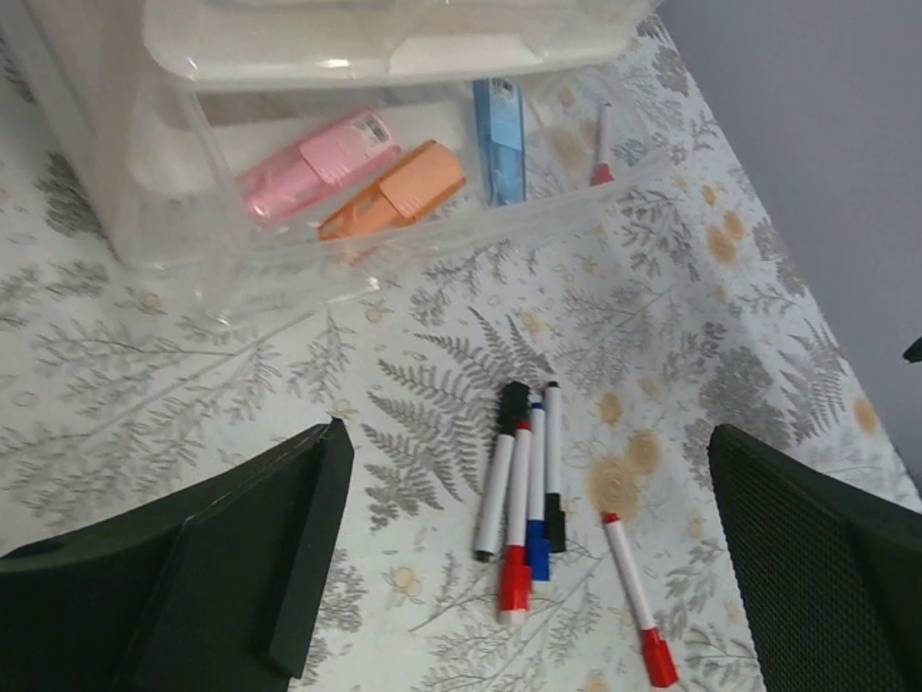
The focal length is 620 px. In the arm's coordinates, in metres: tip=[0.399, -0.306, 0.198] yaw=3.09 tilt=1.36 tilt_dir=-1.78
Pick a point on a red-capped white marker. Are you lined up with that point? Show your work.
Red-capped white marker: at (660, 666)
Where the gripper would land if it went straight down: (297, 529)
Offset right in the picture ~ 0.221 m
Offset up in the picture ~ -0.061 m
Picture right, in the arm's axes = (cos(yaw), sin(yaw)) = (cos(3.09), sin(3.09)) = (-0.999, 0.052)
Picture up, in the arm's axes = (-sin(yaw), cos(yaw)) = (-0.052, -0.999)
Move = offset right * picture right + offset up * picture up = 0.221 * (-0.999, 0.052) + (-0.061) * (-0.052, -0.999) = (-0.218, 0.072) m
Target = tip + move = (0.399, -0.306) + (-0.218, 0.072) = (0.181, -0.234) m
Length of the move = sqrt((-0.218)**2 + 0.072**2) = 0.230 m
Lined up (within 0.02 m)? 0.230 >= 0.02, so no
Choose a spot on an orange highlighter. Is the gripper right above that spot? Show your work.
Orange highlighter: at (411, 191)
Where the gripper would land if it went straight down: (297, 529)
Offset right in the picture ~ 0.001 m
Offset up in the picture ~ 0.135 m
Picture right, in the arm's axes = (cos(yaw), sin(yaw)) = (cos(3.09), sin(3.09)) = (-0.999, 0.052)
Picture up, in the arm's axes = (-sin(yaw), cos(yaw)) = (-0.052, -0.999)
Move = offset right * picture right + offset up * picture up = 0.001 * (-0.999, 0.052) + 0.135 * (-0.052, -0.999) = (-0.008, -0.135) m
Target = tip + move = (0.399, -0.306) + (-0.008, -0.135) = (0.391, -0.441) m
Length of the move = sqrt((-0.008)**2 + (-0.135)**2) = 0.135 m
Lined up (within 0.02 m)? 0.135 >= 0.02, so no
